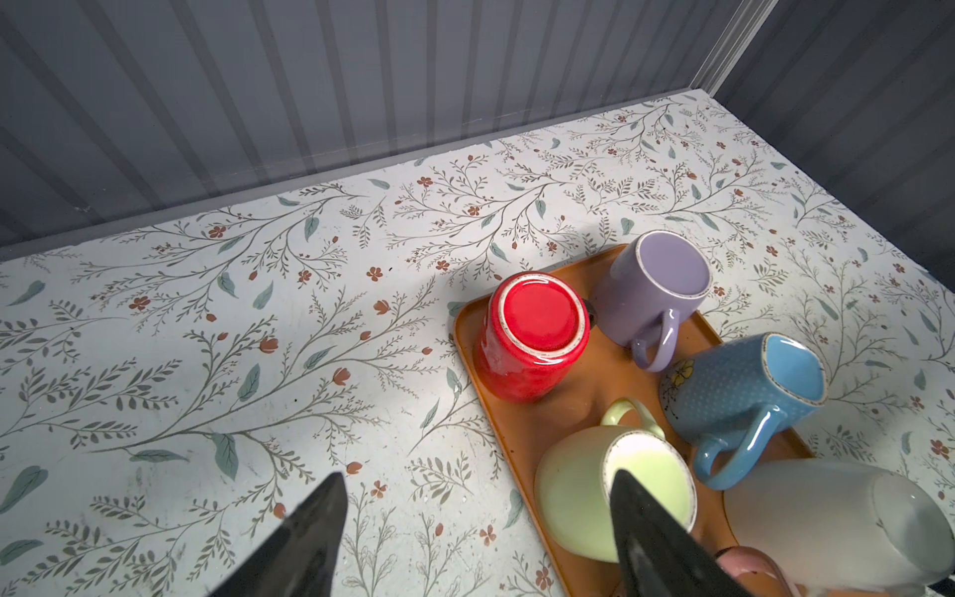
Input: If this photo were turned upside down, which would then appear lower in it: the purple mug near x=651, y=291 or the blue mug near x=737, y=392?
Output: the purple mug
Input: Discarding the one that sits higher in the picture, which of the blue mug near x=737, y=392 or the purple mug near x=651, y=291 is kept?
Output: the blue mug
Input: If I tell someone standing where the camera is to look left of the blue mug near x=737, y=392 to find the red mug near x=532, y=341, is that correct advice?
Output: yes
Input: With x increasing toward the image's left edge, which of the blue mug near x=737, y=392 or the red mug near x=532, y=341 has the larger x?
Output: the red mug
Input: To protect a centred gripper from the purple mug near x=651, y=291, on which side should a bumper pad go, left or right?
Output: right
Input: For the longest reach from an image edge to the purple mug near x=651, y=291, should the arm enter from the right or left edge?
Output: left
